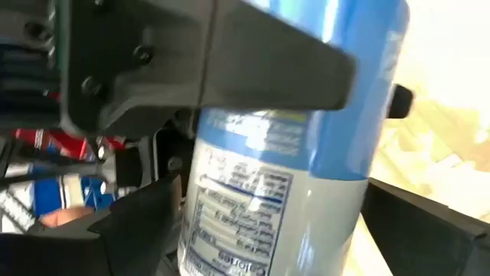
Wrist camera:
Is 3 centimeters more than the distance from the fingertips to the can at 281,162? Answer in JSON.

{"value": false}

